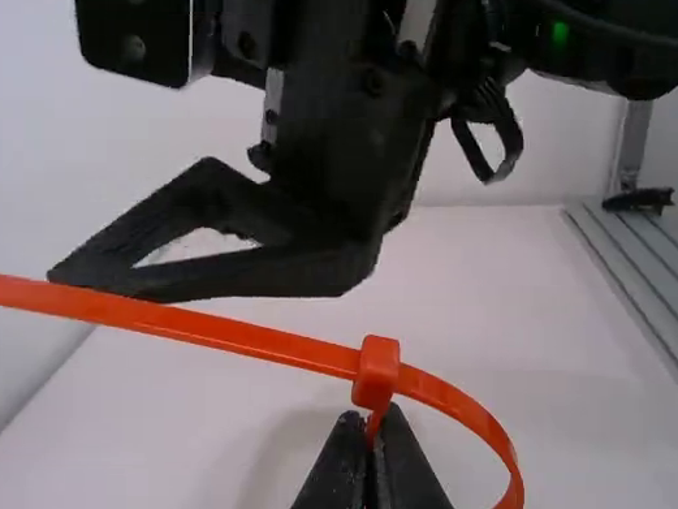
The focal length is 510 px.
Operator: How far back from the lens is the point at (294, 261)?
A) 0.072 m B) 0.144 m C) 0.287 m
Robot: B
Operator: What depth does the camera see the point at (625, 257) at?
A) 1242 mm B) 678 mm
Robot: B
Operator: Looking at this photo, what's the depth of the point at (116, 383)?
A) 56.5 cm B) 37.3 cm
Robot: A
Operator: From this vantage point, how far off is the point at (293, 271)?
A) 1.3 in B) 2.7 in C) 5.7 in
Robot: C
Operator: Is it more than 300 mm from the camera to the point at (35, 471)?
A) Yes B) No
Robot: A
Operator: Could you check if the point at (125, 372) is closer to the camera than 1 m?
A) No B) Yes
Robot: B
